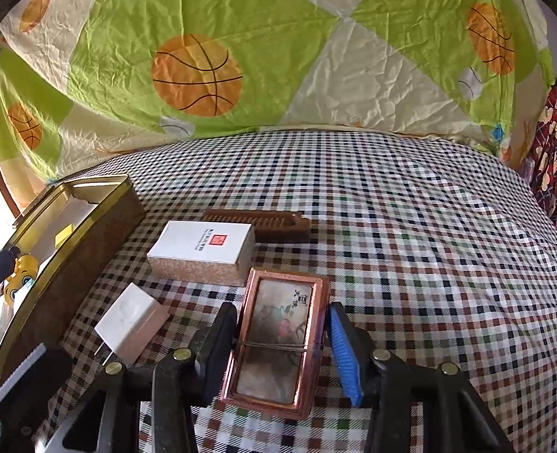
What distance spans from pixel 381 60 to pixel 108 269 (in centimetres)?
45.7

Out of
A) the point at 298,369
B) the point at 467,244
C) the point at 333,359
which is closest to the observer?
the point at 298,369

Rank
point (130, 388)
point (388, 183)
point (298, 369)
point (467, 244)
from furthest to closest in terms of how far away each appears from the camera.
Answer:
point (388, 183), point (467, 244), point (298, 369), point (130, 388)

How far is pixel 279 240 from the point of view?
0.194m

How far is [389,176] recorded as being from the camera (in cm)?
27.0

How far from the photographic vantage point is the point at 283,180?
27.3 centimetres

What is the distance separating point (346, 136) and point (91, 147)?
535 mm

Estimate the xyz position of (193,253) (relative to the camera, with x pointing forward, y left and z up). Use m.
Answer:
(0.158, 0.059, -0.018)

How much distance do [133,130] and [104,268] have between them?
0.336 metres

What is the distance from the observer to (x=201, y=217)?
0.234 metres

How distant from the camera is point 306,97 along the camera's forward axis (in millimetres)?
346

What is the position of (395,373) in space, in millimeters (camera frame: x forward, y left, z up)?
(60, -38, -47)

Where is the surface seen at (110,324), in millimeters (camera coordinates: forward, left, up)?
(121, 113, -62)

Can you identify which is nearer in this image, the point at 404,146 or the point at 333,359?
the point at 333,359

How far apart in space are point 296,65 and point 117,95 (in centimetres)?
32.7

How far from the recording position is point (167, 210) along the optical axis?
0.822ft

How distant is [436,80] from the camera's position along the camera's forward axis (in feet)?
0.943

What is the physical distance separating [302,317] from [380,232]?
4.95 inches

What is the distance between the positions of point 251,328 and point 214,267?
0.061m

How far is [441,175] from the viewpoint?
0.263 meters

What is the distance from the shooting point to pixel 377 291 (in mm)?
152

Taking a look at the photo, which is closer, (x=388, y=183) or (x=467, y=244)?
(x=467, y=244)

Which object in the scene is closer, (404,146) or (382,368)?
(382,368)
